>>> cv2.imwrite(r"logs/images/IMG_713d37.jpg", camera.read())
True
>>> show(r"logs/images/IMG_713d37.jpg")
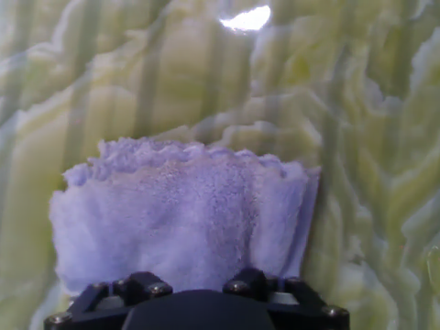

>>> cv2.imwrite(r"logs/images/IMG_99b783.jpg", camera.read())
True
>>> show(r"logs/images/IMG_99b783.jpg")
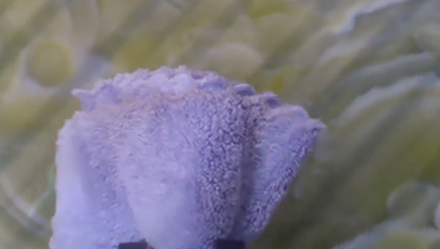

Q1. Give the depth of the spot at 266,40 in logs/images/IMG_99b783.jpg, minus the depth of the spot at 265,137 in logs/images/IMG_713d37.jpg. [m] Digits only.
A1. 0.081

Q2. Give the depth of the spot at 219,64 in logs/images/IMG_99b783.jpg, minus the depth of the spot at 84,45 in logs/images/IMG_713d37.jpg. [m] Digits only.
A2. 0.089

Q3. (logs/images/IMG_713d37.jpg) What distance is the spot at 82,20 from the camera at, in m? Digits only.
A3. 0.253

